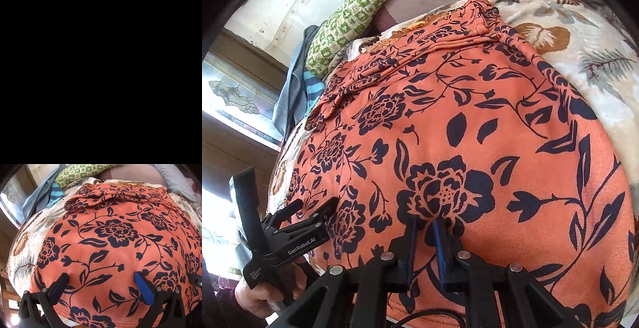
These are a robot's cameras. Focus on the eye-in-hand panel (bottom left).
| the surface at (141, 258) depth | 10.4 cm. |
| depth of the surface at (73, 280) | 10.6 cm. |
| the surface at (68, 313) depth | 8.3 cm. |
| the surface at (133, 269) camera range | 10.0 cm. |
